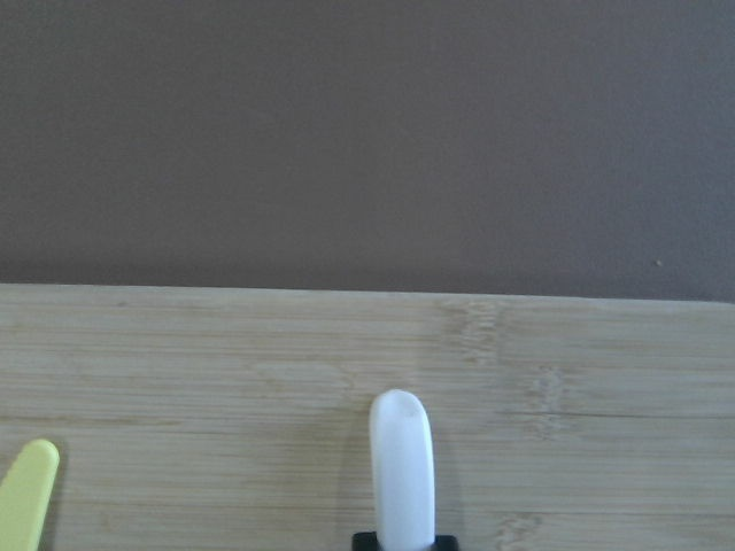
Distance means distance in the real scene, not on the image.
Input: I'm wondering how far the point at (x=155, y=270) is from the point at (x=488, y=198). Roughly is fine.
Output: Best guess: 11 cm.
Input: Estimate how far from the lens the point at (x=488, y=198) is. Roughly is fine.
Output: The camera is 17 cm from the point at (x=488, y=198).
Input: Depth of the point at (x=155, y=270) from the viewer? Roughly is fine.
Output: Estimated at 17 cm.
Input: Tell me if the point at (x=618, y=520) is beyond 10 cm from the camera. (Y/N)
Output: Y
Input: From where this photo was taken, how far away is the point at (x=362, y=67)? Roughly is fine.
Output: Roughly 17 cm from the viewpoint.
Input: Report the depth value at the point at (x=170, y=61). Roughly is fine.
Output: Its depth is about 17 cm.
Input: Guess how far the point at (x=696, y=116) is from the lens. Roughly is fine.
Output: Roughly 17 cm.
